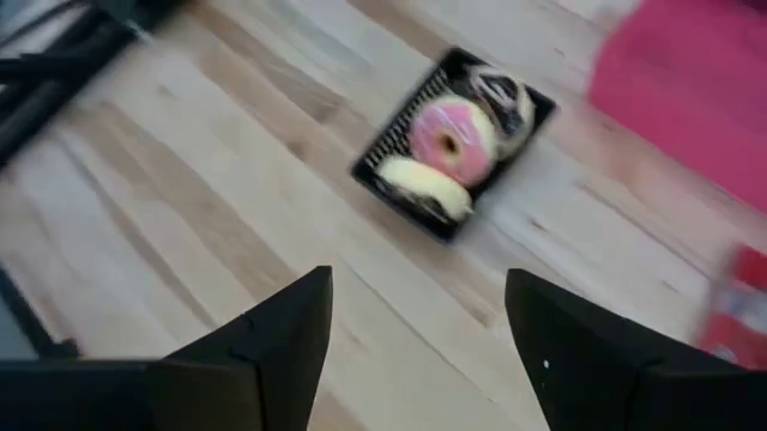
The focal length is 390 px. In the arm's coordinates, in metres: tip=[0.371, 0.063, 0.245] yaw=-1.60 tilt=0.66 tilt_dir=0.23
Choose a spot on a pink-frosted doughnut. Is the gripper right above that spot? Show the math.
Pink-frosted doughnut: pixel (453, 141)
Where the gripper would land: (451, 313)
Error right in the picture ≈ 0.010 m
Error up in the picture ≈ 0.146 m
Picture right, in the arm's axes = (cos(yaw), sin(yaw)) = (cos(-1.60), sin(-1.60)) = (-0.029, -1.000)
Picture up, in the arm's axes = (-sin(yaw), cos(yaw)) = (1.000, -0.029)
Move = error right × picture right + error up × picture up = 0.010 × (-0.029, -1.000) + 0.146 × (1.000, -0.029) = (0.146, -0.014) m
New position = tip + move = (0.371, 0.063) + (0.146, -0.014) = (0.517, 0.049) m
Distance to move = √(0.146² + (-0.014)²) = 0.147 m
Lined up (within 0.02 m)? 0.147 ≥ 0.02, so no
